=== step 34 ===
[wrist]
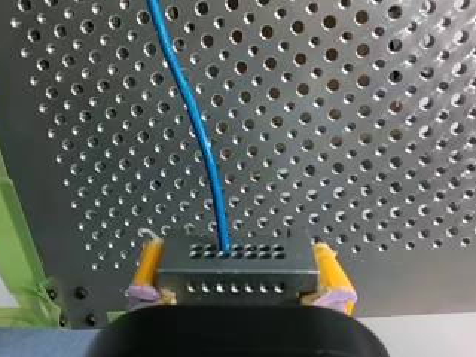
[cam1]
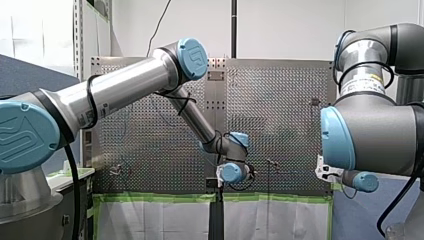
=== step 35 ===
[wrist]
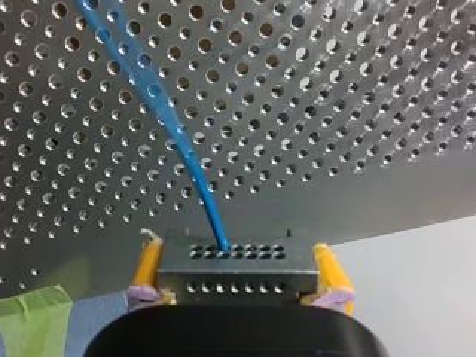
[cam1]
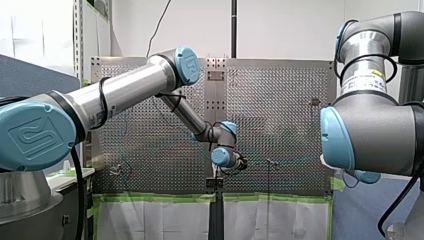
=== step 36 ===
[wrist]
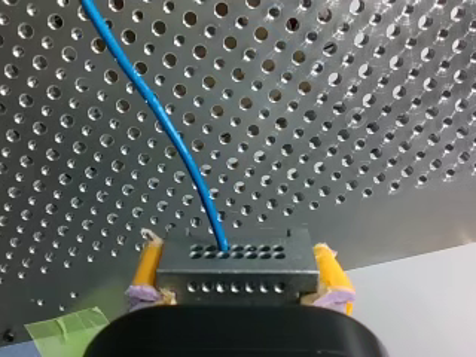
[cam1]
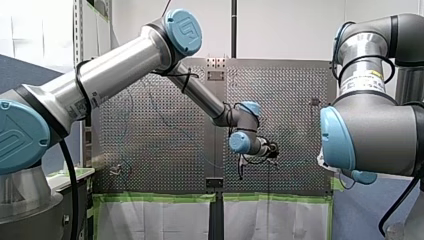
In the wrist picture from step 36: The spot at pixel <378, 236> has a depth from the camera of 352mm.
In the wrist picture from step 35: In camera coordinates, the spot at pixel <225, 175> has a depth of 332mm.
